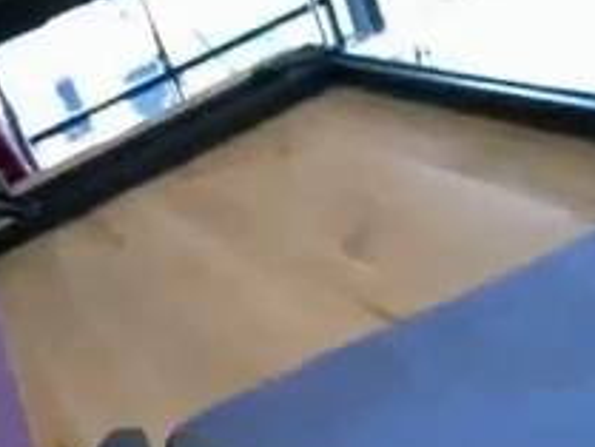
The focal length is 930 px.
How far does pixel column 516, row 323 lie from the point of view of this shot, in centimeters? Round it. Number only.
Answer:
41
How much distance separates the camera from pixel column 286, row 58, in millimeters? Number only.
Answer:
836
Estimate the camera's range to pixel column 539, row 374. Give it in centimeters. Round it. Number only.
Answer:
38
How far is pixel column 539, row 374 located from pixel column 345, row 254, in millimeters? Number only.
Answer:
163
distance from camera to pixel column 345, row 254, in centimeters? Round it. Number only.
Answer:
52
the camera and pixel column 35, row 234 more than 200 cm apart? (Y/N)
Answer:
N
